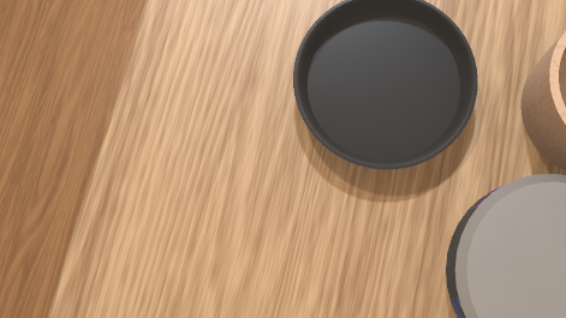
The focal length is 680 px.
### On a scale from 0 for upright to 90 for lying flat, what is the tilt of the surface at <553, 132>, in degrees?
1

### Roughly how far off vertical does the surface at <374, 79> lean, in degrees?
90

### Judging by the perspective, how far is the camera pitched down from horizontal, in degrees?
80

